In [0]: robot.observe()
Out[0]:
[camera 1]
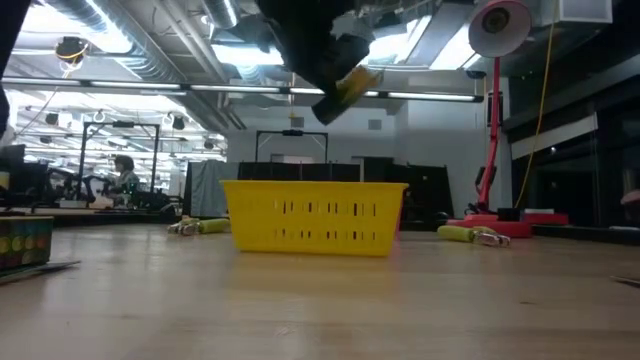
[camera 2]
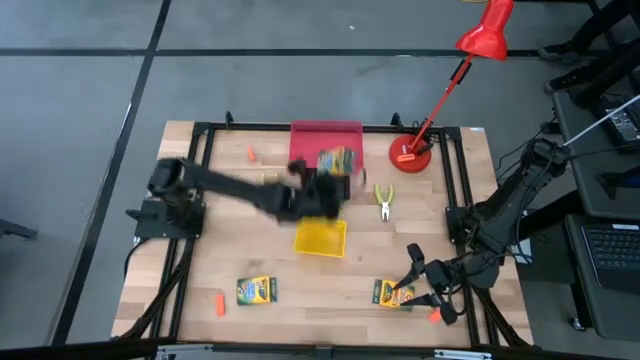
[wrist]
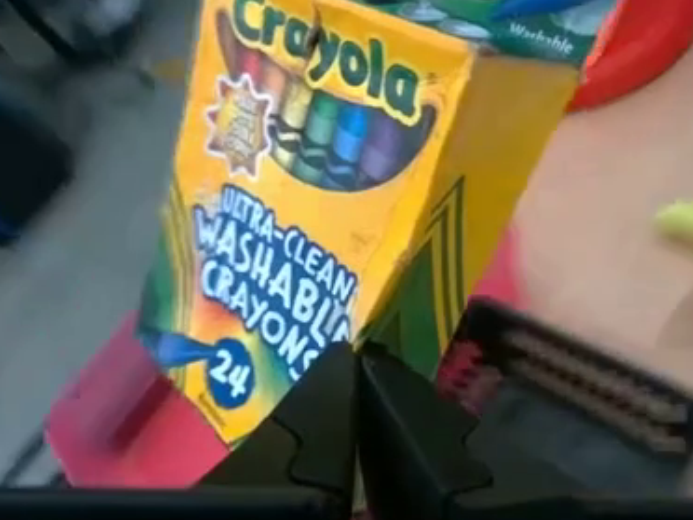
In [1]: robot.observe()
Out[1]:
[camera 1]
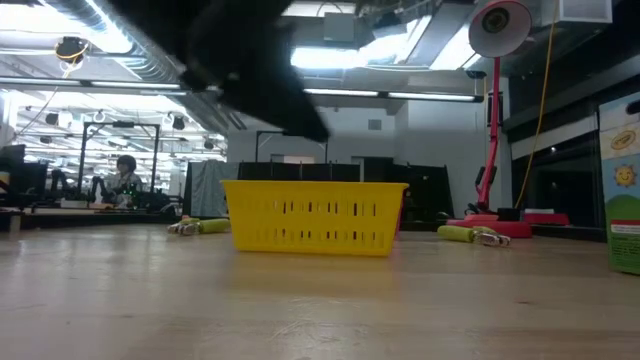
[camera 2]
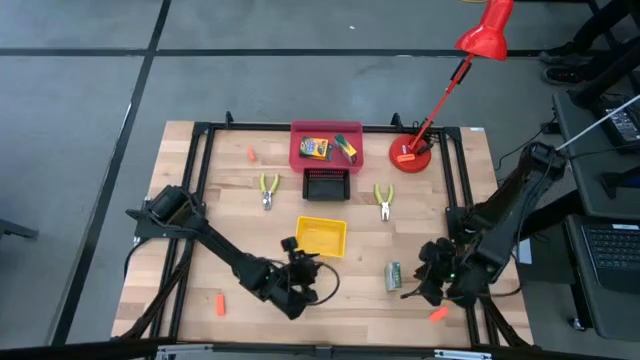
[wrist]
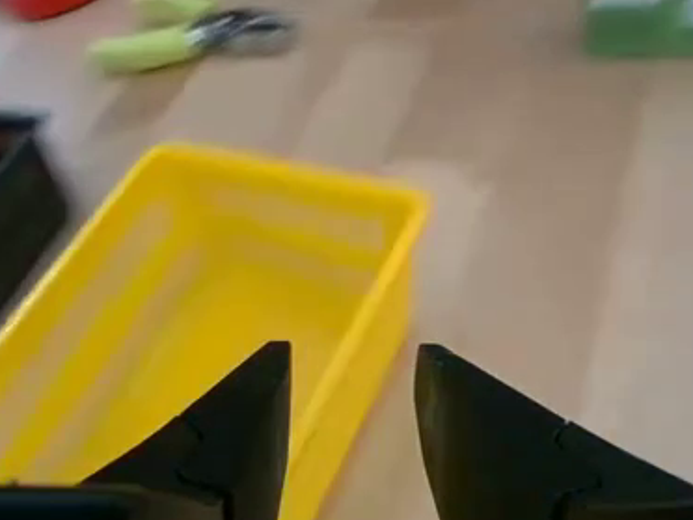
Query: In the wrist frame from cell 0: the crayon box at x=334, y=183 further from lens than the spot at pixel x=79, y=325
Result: No
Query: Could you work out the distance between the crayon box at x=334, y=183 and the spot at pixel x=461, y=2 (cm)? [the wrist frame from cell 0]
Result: 4.0 centimeters
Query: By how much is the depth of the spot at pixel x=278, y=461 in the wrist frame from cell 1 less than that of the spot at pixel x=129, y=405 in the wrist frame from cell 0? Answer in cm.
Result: 29.3 centimeters
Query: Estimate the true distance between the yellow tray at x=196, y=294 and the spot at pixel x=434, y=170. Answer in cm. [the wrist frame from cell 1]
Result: 11.4 centimeters
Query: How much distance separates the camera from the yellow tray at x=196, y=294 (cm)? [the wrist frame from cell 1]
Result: 24.7 centimeters
